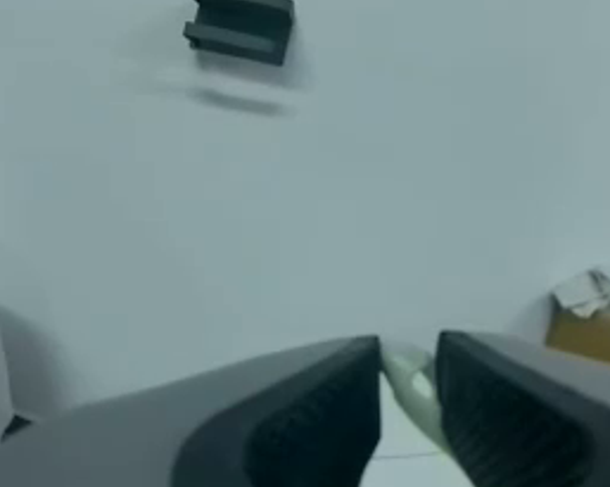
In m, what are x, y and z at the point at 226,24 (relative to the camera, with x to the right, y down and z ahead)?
(-0.152, -0.365, 0.554)

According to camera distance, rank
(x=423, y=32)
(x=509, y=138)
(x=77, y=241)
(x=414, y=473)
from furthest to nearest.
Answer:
(x=77, y=241)
(x=509, y=138)
(x=423, y=32)
(x=414, y=473)

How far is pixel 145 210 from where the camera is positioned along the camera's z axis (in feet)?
2.252

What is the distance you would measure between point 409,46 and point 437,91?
10.2 cm

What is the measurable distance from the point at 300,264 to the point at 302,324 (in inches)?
5.21

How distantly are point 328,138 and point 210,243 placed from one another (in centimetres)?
29.9

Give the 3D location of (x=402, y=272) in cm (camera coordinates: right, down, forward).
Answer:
(19.4, 6.2, 71.7)

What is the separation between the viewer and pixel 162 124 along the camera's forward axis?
0.632 metres

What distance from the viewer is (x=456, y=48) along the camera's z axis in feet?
1.827

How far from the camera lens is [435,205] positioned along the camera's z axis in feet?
2.187

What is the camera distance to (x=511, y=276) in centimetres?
72.0

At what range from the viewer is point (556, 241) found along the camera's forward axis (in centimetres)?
68.9

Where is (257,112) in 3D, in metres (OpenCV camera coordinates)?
(-0.091, -0.228, 0.620)

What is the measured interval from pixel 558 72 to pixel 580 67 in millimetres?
63

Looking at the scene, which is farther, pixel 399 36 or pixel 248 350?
pixel 248 350

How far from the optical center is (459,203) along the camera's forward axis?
663 mm

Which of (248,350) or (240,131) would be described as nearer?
(240,131)

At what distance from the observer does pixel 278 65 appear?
58.8 cm

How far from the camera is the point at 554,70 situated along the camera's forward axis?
556 mm

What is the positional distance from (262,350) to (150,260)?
28.7 centimetres

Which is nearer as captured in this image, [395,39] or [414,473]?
[414,473]

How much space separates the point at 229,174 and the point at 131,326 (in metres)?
0.394

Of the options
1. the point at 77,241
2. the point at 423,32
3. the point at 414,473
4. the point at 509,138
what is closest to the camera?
the point at 414,473
